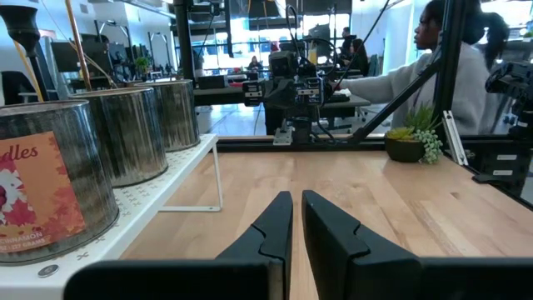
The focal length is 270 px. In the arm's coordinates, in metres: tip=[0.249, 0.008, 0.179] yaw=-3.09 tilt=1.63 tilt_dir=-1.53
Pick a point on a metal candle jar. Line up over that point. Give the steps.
Metal candle jar: at (58, 205)
Spot straight below the gripper: below the picture
Error right in the picture ≈ -0.137 m
Error up in the picture ≈ 0.044 m
Picture right, in the arm's axes = (cos(yaw), sin(yaw)) = (cos(-3.09), sin(-3.09)) = (-0.999, -0.052)
Picture up, in the arm's axes = (-sin(yaw), cos(yaw)) = (0.052, -0.999)
Move = error right × picture right + error up × picture up = -0.137 × (-0.999, -0.052) + 0.044 × (0.052, -0.999) = (0.139, -0.037) m
Target = tip + move = (0.249, 0.008) + (0.139, -0.037) = (0.388, -0.029) m
Length of the move = √(0.139² + (-0.037)²) = 0.144 m
Lined up before the move (within 0.02 m)? 0.144 ≥ 0.02, so no
